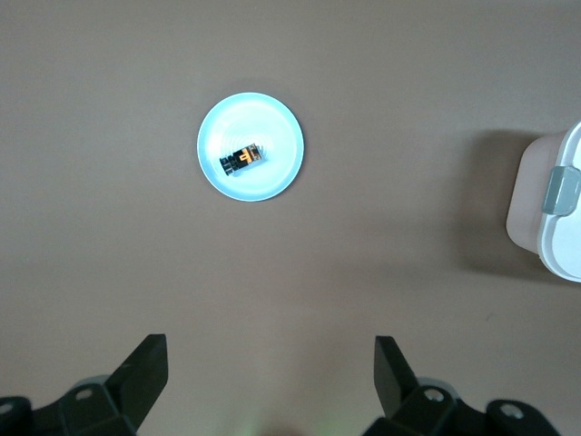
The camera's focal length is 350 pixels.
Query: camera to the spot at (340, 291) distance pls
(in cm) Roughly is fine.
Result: 66 cm, roughly.
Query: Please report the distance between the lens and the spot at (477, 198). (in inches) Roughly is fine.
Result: It's 25 in away.
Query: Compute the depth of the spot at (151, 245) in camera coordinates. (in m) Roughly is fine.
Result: About 0.66 m from the camera.
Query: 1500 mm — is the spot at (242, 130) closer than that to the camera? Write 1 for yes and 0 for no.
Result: 1
